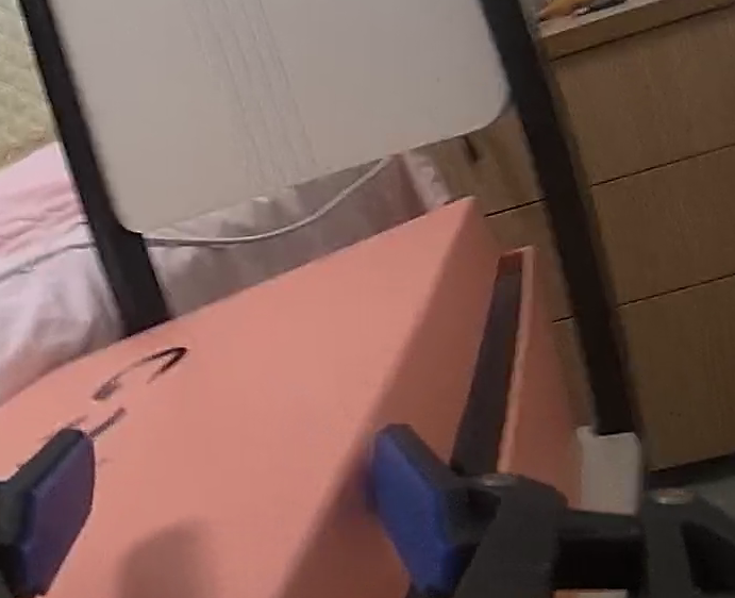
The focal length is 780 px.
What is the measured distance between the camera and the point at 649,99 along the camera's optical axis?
2.620ft

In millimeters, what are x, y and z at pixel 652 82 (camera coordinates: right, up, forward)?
(312, 224, 792)

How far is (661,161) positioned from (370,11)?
509 millimetres

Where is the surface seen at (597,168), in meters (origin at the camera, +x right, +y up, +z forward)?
(0.257, 0.139, 0.846)

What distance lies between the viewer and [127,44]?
1.627 ft

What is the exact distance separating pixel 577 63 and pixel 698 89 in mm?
137

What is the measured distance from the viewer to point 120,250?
0.55 m

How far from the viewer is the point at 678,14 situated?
2.478 feet

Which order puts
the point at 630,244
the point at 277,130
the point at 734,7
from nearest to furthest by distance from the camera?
the point at 277,130, the point at 734,7, the point at 630,244

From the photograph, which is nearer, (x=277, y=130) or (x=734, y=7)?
(x=277, y=130)

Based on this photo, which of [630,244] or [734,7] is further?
[630,244]

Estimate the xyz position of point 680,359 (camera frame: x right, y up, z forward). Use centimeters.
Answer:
(37.7, -7.4, 89.7)

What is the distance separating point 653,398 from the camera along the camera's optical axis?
92.4cm

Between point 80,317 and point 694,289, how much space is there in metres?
0.66

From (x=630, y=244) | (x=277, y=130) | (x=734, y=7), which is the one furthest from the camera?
(x=630, y=244)

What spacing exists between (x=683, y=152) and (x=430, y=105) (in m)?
0.49

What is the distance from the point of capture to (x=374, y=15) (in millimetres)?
425

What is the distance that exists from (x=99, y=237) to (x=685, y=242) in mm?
630

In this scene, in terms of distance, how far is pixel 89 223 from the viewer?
54.1 cm

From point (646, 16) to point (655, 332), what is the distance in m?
0.36

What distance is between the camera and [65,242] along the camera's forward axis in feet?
2.08

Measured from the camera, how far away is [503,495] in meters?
0.10
